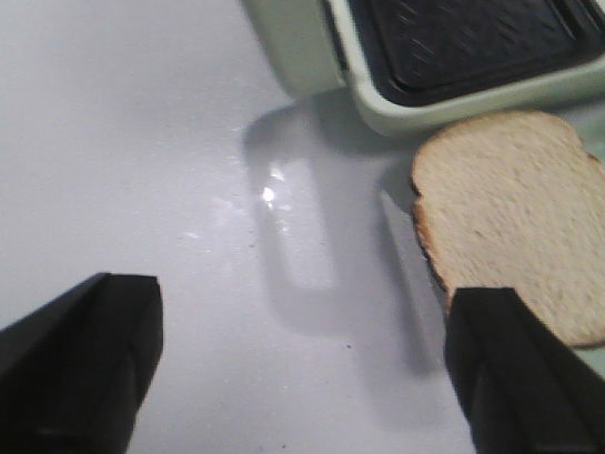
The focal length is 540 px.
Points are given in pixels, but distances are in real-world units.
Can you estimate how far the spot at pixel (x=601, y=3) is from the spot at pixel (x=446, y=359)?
Around 0.293 meters.
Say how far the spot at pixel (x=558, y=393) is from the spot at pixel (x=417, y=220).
The distance is about 0.215 meters.
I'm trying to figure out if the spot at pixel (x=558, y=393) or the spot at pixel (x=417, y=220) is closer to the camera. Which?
The spot at pixel (x=558, y=393) is nearer the lens.
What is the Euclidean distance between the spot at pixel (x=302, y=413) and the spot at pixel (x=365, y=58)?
They're about 0.203 meters apart.
